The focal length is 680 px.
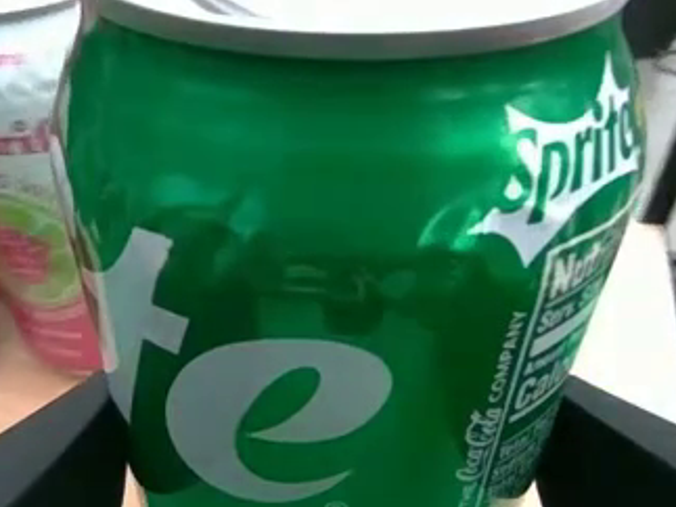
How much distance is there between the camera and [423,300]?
6.2 centimetres

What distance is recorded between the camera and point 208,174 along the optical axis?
60 millimetres

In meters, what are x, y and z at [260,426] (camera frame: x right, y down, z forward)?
(-0.008, 0.018, 0.070)

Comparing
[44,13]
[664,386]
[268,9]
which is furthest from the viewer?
[664,386]

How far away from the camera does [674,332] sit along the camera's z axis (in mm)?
245

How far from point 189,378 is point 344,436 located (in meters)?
0.017

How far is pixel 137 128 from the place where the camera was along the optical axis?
0.205ft

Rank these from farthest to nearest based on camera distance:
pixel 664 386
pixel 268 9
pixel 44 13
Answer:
1. pixel 664 386
2. pixel 44 13
3. pixel 268 9

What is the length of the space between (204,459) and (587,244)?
0.152 feet

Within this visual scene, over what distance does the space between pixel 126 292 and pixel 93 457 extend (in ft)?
0.088

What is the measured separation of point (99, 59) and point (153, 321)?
0.026m

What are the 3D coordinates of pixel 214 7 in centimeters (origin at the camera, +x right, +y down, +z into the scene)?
(-1.1, -2.1, 6.0)

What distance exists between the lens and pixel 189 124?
6.0cm

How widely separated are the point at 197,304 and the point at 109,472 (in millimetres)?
38

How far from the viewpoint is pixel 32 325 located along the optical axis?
20.6 centimetres

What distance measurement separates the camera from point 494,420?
0.245 feet

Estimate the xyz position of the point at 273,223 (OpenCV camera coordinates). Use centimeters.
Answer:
(-0.6, -0.3, 6.0)

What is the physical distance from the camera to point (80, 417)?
0.267 feet

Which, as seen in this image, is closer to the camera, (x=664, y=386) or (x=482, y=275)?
(x=482, y=275)

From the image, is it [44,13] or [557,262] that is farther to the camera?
[44,13]

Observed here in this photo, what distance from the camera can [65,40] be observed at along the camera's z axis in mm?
152

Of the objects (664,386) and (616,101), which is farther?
(664,386)

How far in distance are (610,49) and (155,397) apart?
58 millimetres
